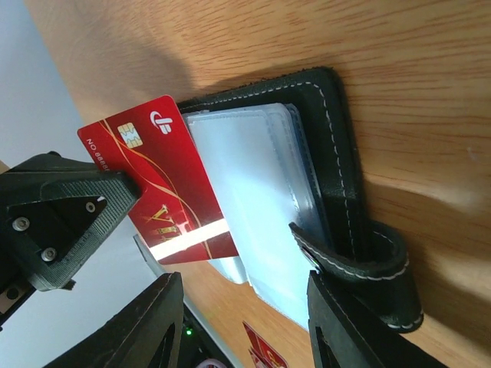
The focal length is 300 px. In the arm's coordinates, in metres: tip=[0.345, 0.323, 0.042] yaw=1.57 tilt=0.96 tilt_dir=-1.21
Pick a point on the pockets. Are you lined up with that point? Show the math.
Pockets: at (253, 192)
Spot straight below the gripper: (293, 255)
Gap right in the picture ≈ -0.022 m
Gap up in the picture ≈ 0.015 m
Picture right, in the arm's axes = (cos(yaw), sin(yaw)) = (cos(1.57), sin(1.57)) = (0.001, 1.000)
Picture up, in the arm's axes = (-sin(yaw), cos(yaw)) = (-1.000, 0.001)
Move = gap right * picture right + gap up * picture up = -0.022 * (0.001, 1.000) + 0.015 * (-1.000, 0.001) = (-0.015, -0.022) m
New position = tip + move = (0.345, 0.323) + (-0.015, -0.022) = (0.330, 0.301) m
Length of the move = sqrt((-0.015)^2 + (-0.022)^2) = 0.027 m
Lined up (within 0.02 m)? 0.027 >= 0.02, so no
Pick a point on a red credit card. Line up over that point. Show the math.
Red credit card: at (165, 184)
Spot straight below the gripper: (293, 255)
Gap right in the picture ≈ -0.068 m
Gap up in the picture ≈ -0.007 m, after correcting for the viewing angle (in raw pixels, the point is above the landing spot)
Picture right, in the arm's axes = (cos(yaw), sin(yaw)) = (cos(1.57), sin(1.57)) = (0.001, 1.000)
Picture up, in the arm's axes = (-sin(yaw), cos(yaw)) = (-1.000, 0.001)
Move = gap right * picture right + gap up * picture up = -0.068 * (0.001, 1.000) + (-0.007) * (-1.000, 0.001) = (0.007, -0.068) m
New position = tip + move = (0.345, 0.323) + (0.007, -0.068) = (0.352, 0.255) m
Length of the move = sqrt(0.007^2 + (-0.068)^2) = 0.068 m
Lined up before moving (within 0.02 m)? 0.068 >= 0.02, so no
